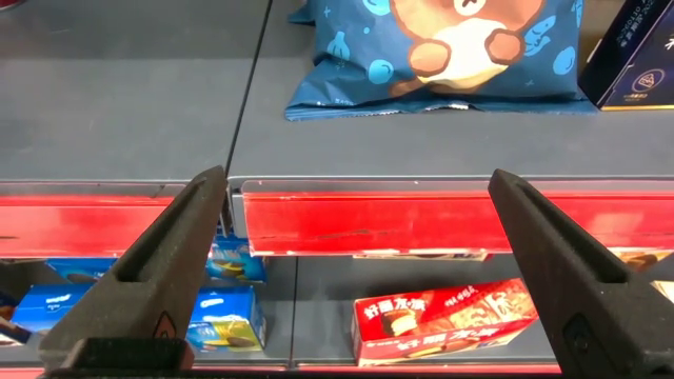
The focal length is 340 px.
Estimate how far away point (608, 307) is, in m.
0.069
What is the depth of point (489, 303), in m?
0.452
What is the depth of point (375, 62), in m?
0.200
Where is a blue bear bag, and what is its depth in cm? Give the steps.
Pixel: (443, 53)
Endpoints: (313, 59), (576, 52)
Span in pixels = sqrt((576 - 313)^2 + (59 - 52)^2) = 263 px
Real span: about 16.3 cm
Depth = focal length * real span / span in pixels = 340 * 16.3 / 263 = 21.1 cm
